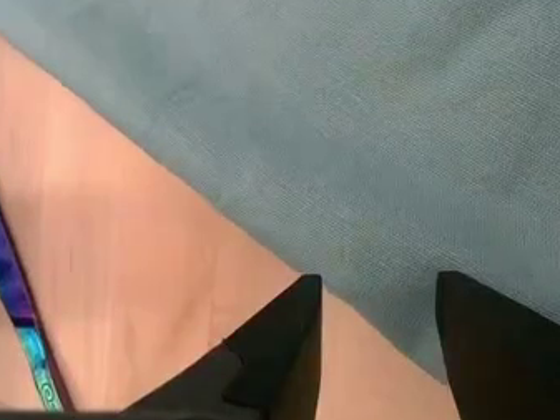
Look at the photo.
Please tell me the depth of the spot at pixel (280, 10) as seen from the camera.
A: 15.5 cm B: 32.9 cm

A

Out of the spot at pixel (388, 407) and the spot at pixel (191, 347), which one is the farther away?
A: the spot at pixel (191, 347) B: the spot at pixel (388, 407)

A

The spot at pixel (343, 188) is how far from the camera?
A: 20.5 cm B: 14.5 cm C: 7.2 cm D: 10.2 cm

B

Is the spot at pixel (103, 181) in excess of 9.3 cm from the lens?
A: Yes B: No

A

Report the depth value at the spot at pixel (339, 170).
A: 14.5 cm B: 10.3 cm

A

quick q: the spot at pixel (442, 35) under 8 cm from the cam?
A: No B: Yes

A

